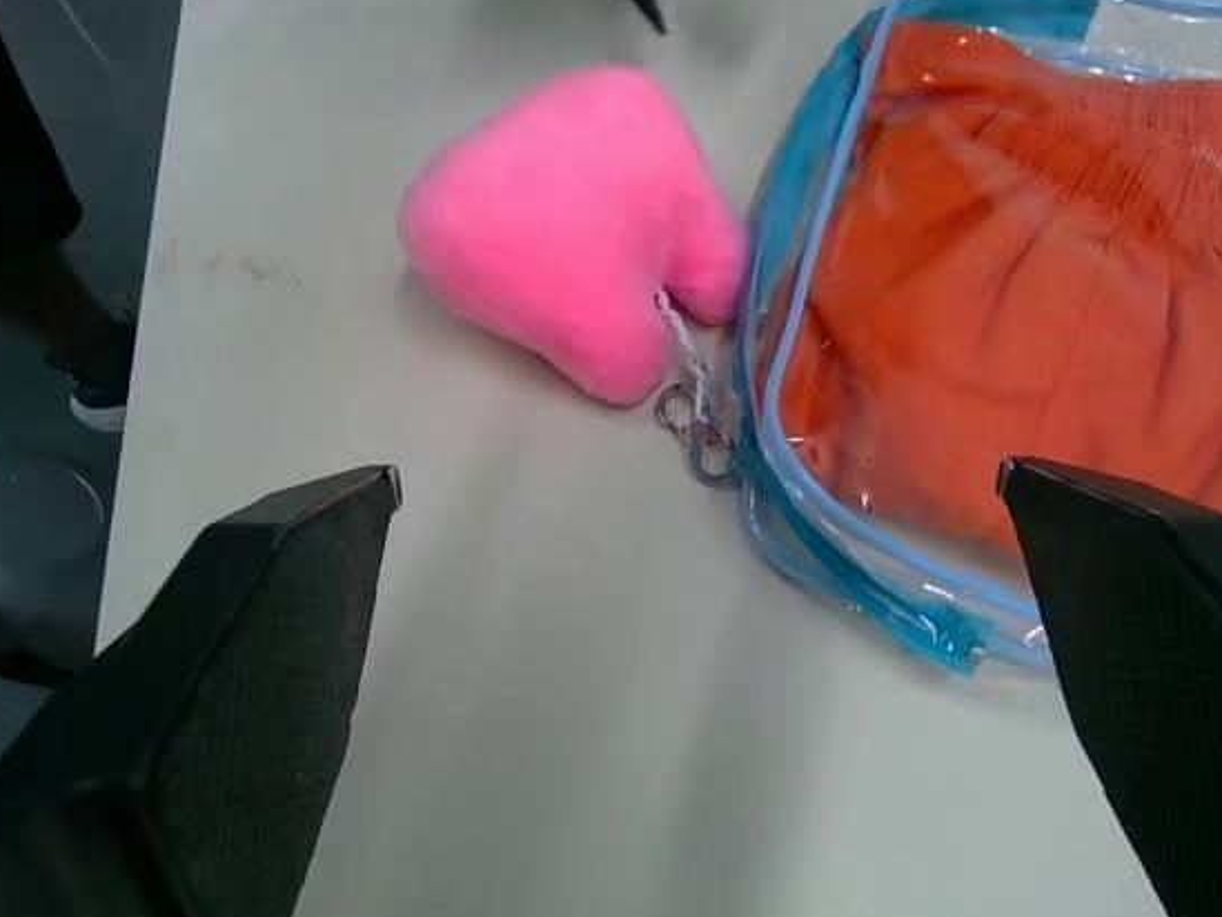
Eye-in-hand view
Question: I'd like to know the width of the pink fluffy heart seen at column 577, row 205.
[A] 5.6 cm [B] 8.0 cm
Answer: B

Question: How far apart are the pink fluffy heart seen at column 577, row 205 and the orange cloth seen at column 1082, row 270 in real space, point to point?
[A] 7.0 cm [B] 1.5 cm [C] 3.3 cm [D] 14.9 cm
Answer: D

